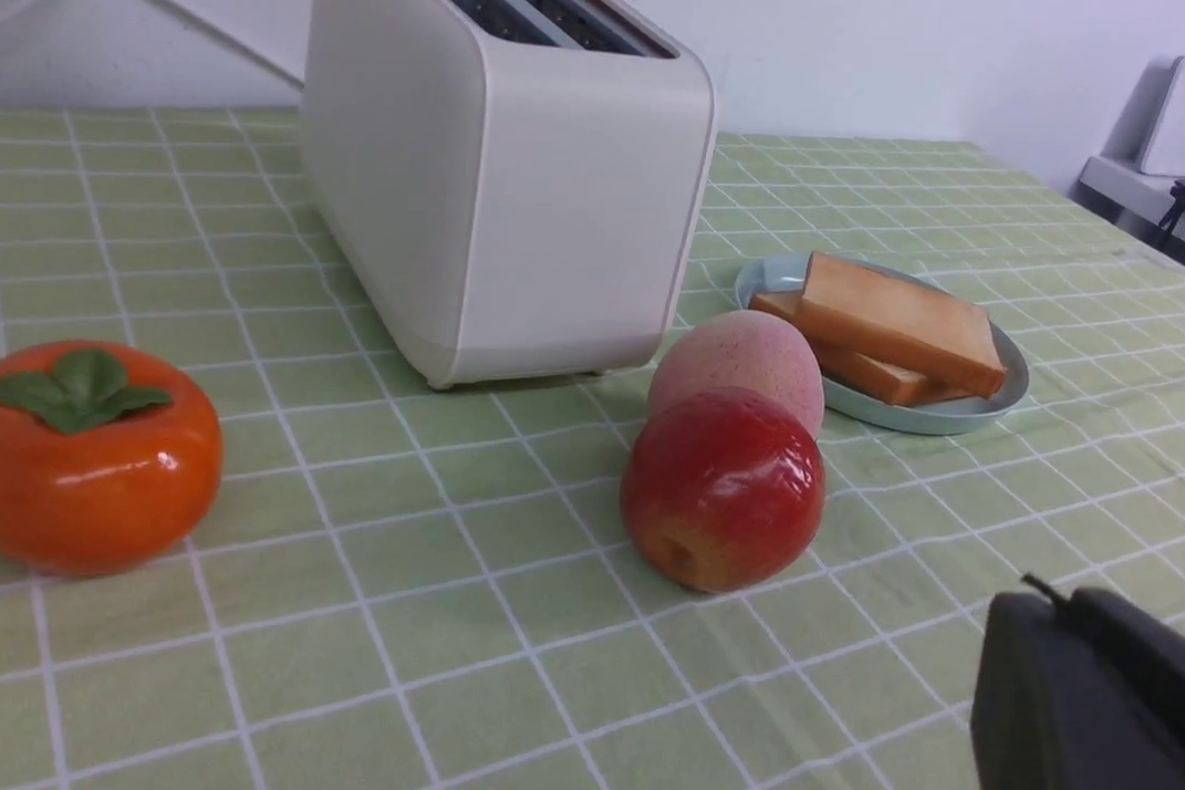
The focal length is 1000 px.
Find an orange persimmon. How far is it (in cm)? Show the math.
Position in the image: (85, 424)
Opposite edges: (86, 341), (86, 575)
Size in pixels = 575 − 341 = 234 px
Physical size ≈ 7.4 cm
Depth = focal length × physical size ÷ size in pixels = 1000 × 7.4 ÷ 234 = 31.6 cm
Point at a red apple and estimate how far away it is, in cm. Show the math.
Position in the image: (725, 474)
Opposite edges: (636, 547), (807, 432)
Size in pixels = √((807 − 636)² + (547 − 432)²) = 206 px
Physical size ≈ 7.7 cm
Depth = focal length × physical size ÷ size in pixels = 1000 × 7.7 ÷ 206 = 37.4 cm
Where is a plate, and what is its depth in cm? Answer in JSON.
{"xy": [773, 274], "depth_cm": 63.0}
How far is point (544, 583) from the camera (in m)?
0.369
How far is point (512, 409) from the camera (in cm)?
44.9
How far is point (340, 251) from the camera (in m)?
0.518
